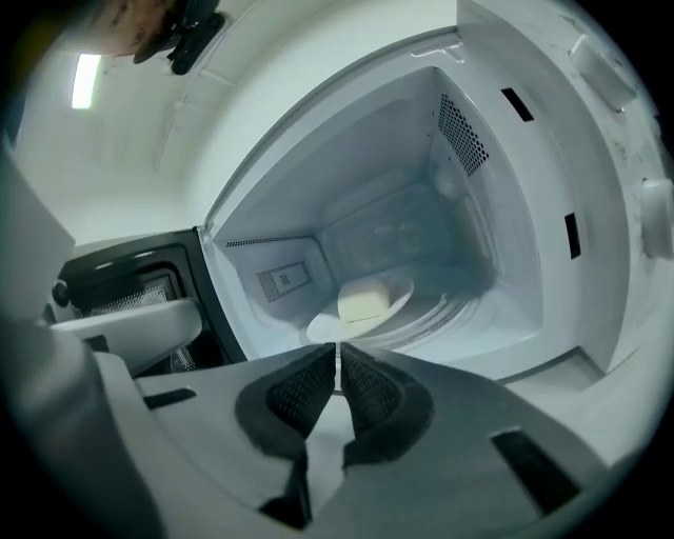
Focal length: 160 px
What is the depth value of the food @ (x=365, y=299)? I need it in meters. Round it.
Around 0.17 meters.
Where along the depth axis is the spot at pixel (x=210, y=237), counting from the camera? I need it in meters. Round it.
Around 0.18 meters.
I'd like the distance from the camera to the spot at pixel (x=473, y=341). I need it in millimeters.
Around 83 millimeters.
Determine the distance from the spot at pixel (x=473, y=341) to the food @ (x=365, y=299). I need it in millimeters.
Around 109 millimeters.
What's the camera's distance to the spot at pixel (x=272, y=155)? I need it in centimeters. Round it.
Around 11 centimeters.
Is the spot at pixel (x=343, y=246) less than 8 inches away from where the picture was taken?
No.
